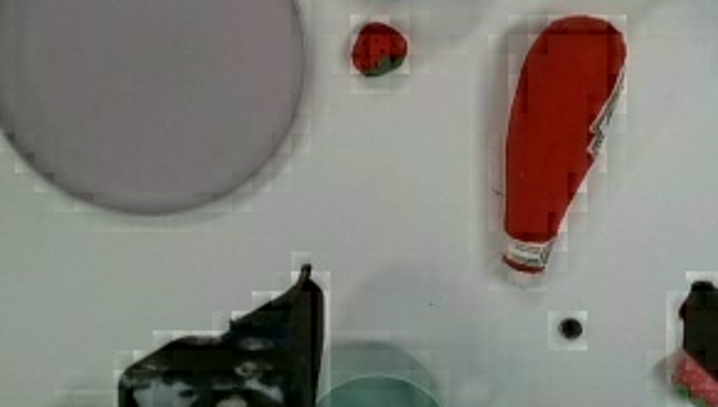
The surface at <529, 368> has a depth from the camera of five hundred ninety-nine millimetres.
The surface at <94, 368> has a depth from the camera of five hundred ninety-seven millimetres.
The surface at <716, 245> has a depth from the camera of six hundred one millimetres.
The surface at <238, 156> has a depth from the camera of five hundred eighty-three millimetres.
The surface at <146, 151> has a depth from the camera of five hundred eighty-three millimetres.
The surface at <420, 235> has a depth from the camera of five hundred ninety-nine millimetres.
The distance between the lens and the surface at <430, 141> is six hundred millimetres.
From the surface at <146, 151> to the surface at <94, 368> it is one hundred seventy-three millimetres.
